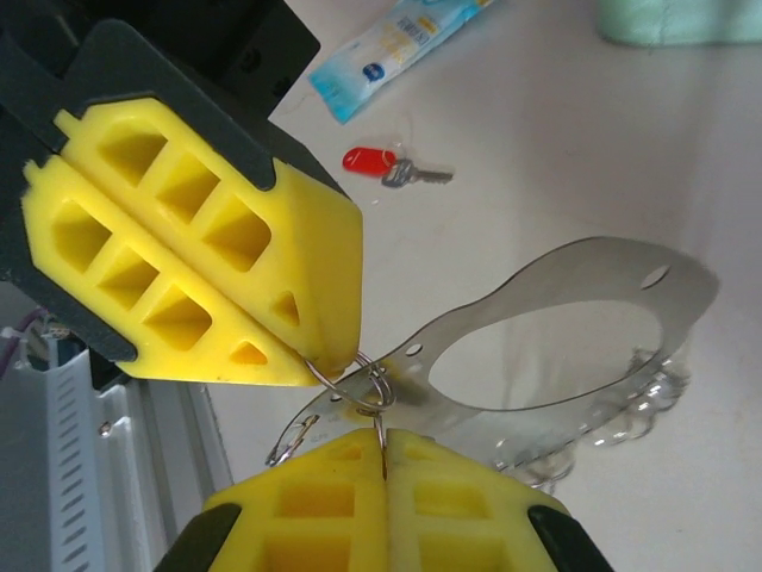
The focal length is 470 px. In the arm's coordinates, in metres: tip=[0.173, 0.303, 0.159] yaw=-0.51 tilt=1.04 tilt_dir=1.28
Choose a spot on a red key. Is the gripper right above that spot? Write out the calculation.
Red key: at (369, 161)
Spot straight below the gripper: (494, 516)
Gap right in the image ≈ -0.064 m
Gap up in the image ≈ 0.241 m
Image right, in the arm's axes = (cos(yaw), sin(yaw)) = (cos(-0.51), sin(-0.51)) = (0.873, -0.488)
Image up, in the arm's axes = (-sin(yaw), cos(yaw)) = (0.488, 0.873)
Move = gap right × image right + gap up × image up = -0.064 × (0.873, -0.488) + 0.241 × (0.488, 0.873) = (0.062, 0.242) m
Target = tip + move = (0.173, 0.303) + (0.062, 0.242) = (0.235, 0.545) m
Length of the move = √(0.062² + 0.242²) = 0.250 m
Lined up (within 0.02 m)? 0.250 ≥ 0.02, so no
